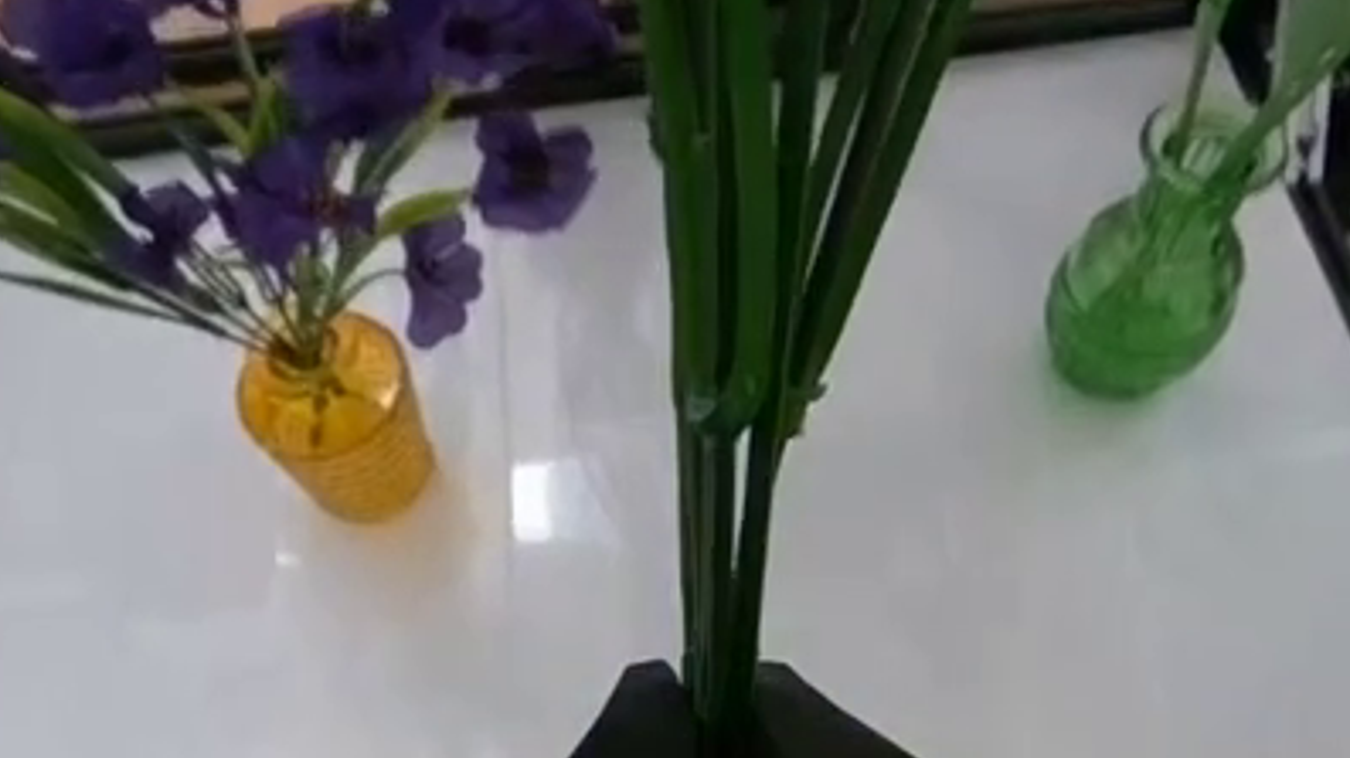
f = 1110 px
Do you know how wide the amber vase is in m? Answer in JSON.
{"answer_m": 0.066}

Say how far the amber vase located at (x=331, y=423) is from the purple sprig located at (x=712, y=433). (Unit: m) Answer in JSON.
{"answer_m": 0.364}

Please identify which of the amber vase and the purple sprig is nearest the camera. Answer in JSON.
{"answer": "purple sprig"}

